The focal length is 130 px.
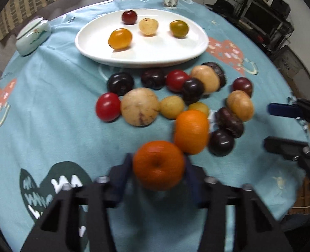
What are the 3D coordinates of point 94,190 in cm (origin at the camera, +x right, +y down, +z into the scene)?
(-3.7, 3.9, 6.4)

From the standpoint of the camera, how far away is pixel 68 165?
0.115 m

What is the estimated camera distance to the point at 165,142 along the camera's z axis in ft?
0.347

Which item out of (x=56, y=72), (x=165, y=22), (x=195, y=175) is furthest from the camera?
(x=165, y=22)

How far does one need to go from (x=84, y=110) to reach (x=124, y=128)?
0.058m

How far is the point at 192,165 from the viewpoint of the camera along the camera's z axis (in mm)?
95

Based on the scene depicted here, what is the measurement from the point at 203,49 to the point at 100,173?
0.219m

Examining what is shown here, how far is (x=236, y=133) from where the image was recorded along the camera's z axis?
0.413 feet

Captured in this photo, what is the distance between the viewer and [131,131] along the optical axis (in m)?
0.140

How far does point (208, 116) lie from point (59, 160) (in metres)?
0.186

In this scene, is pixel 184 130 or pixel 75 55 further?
pixel 75 55

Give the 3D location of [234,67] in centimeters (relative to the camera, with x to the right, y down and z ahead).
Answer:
(16.8, -12.3, 21.1)

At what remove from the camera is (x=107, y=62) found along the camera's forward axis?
13.9cm

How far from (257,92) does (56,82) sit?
0.377 m

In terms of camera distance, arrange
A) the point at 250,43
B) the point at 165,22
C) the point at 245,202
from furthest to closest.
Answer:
1. the point at 250,43
2. the point at 165,22
3. the point at 245,202

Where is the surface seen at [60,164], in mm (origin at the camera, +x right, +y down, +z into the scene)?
(-109, 45, 113)

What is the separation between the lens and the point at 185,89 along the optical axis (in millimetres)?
133

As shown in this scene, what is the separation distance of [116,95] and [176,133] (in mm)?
76

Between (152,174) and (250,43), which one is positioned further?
(250,43)

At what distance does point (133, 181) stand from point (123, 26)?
0.306 m

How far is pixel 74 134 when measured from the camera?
5.09 inches

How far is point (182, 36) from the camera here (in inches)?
8.22

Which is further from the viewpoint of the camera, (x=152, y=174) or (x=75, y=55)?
(x=75, y=55)
